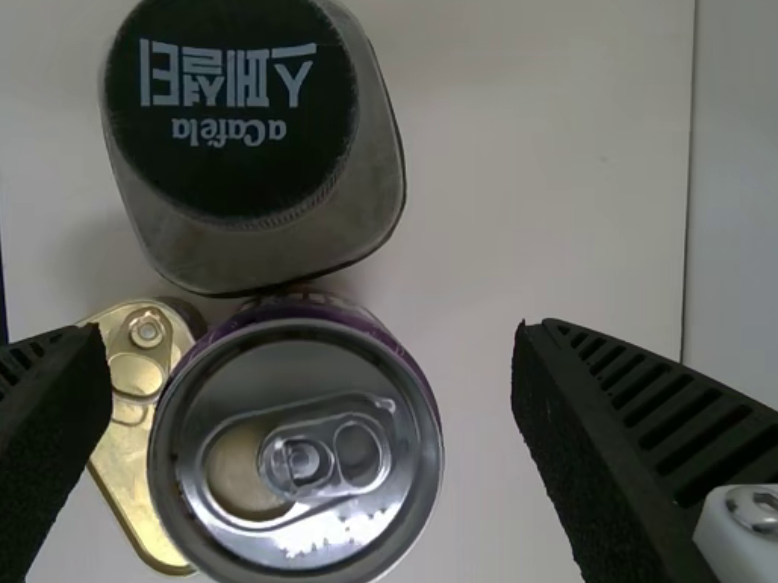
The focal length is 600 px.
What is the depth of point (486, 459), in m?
0.273
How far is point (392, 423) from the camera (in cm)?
11.1
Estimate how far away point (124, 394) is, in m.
0.210
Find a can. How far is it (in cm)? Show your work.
Position in the image: (297, 444)
Edges: (189, 560), (402, 347)
Apparent size = sqrt((402 - 189)^2 + (560 - 347)^2) = 301 px
Physical size ≈ 5.6 cm
Distance from the camera = focal length * physical size / apparent size = 600 * 5.6 / 301 = 11.2 cm
